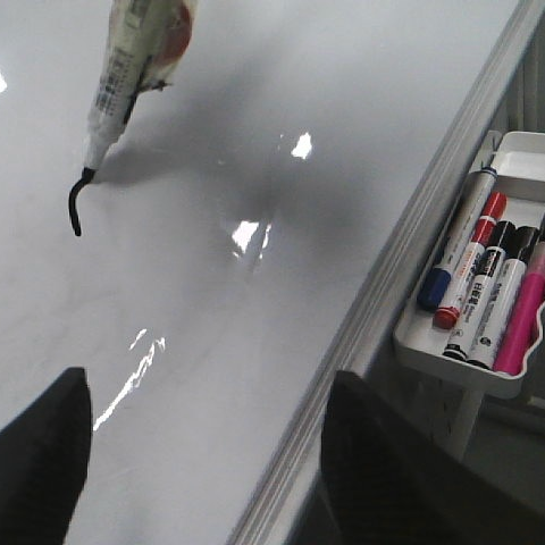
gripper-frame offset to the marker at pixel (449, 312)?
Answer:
right 7.2 inches, down 4.6 inches, forward 10.8 inches
